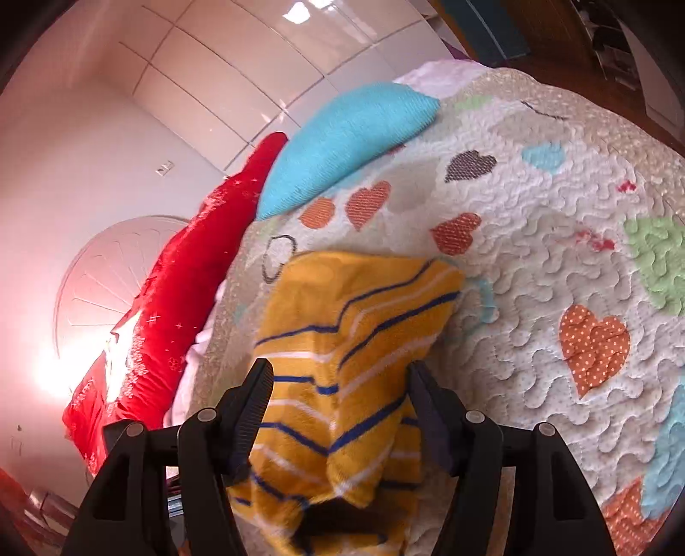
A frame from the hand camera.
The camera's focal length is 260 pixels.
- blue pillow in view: Yes.
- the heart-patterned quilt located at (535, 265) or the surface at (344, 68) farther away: The surface at (344, 68).
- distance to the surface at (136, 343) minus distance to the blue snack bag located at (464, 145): Not in frame.
